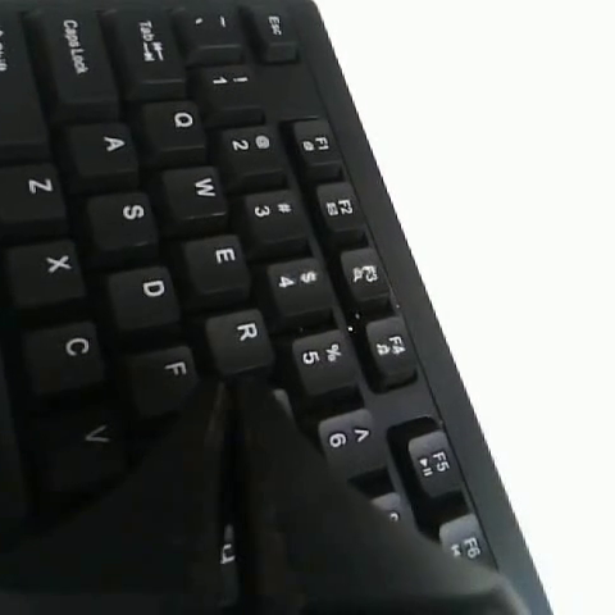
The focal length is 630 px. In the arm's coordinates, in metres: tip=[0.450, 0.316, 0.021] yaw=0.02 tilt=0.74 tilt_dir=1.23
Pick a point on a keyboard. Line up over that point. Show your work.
Keyboard: at (91, 208)
Spot straight below the gripper: (207, 462)
Error right in the image: about -0.028 m
Error up in the image: about 0.056 m
Image right, in the arm's axes = (cos(yaw), sin(yaw)) = (cos(0.02), sin(0.02)) = (1.000, 0.020)
Image up, in the arm's axes = (-sin(yaw), cos(yaw)) = (-0.020, 1.000)
Move = error right * image right + error up * image up = -0.028 * (1.000, 0.020) + 0.056 * (-0.020, 1.000) = (-0.029, 0.055) m
Target = tip + move = (0.450, 0.316) + (-0.029, 0.055) = (0.421, 0.371) m
Distance to move = sqrt((-0.029)^2 + 0.055^2) = 0.062 m
Lined up already (within 0.02 m)? 0.062 >= 0.02, so no
